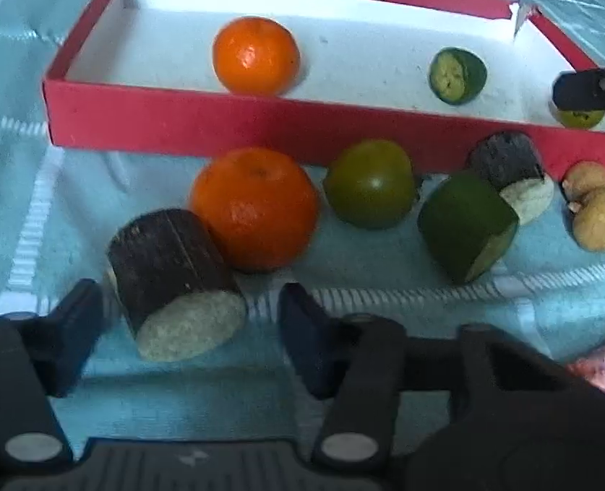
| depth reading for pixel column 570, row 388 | 7.8 centimeters |
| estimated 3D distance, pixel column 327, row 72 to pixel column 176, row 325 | 20.2 centimeters |
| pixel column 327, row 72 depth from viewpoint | 29.7 centimeters |
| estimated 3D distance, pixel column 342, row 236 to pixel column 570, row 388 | 13.4 centimeters |
